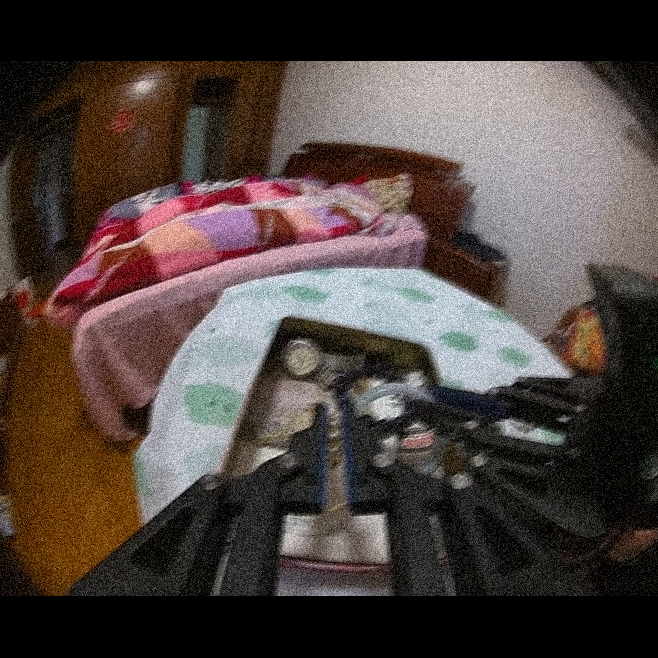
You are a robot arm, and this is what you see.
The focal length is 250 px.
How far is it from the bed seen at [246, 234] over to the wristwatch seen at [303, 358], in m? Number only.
0.727
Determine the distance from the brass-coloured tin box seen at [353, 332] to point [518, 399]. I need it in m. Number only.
0.158
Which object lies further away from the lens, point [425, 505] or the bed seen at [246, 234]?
bed seen at [246, 234]
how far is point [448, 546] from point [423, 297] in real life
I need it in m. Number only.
0.408
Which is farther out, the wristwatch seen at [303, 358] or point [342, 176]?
point [342, 176]
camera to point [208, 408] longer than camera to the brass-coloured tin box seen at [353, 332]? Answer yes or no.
no
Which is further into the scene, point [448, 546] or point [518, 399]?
point [518, 399]
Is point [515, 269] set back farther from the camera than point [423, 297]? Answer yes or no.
yes
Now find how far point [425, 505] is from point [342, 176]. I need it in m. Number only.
2.416
